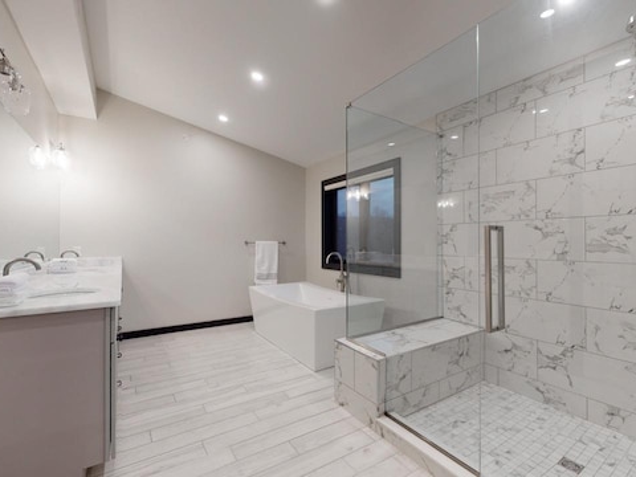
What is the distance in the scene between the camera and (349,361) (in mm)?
2124

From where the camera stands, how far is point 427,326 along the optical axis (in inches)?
101

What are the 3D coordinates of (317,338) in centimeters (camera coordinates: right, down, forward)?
(1, 93, 281)

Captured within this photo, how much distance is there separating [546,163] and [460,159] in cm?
69

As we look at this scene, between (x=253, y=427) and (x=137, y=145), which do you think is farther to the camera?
(x=137, y=145)

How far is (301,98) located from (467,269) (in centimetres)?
230

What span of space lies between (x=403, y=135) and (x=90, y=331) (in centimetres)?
279

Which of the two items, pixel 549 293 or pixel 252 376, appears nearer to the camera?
pixel 549 293

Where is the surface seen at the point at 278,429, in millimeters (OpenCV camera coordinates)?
(-232, 1204, 1928)

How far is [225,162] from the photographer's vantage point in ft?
14.4

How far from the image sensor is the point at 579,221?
1.93 metres

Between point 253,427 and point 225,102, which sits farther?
point 225,102

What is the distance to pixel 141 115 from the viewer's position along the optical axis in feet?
12.9

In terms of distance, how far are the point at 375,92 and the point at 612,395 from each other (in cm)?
280

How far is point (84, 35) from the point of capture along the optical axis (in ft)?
8.25

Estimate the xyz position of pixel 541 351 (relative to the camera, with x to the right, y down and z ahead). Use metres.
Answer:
(1.68, 0.85, 2.13)

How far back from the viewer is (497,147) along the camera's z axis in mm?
2392

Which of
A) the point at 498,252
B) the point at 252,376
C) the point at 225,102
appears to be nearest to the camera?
the point at 498,252

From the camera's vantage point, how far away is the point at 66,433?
148 centimetres

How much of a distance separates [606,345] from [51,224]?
4.66m

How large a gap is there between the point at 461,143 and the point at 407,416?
7.37 ft

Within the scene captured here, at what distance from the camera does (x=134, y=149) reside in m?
3.89

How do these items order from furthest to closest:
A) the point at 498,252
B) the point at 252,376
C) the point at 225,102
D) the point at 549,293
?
1. the point at 225,102
2. the point at 252,376
3. the point at 549,293
4. the point at 498,252
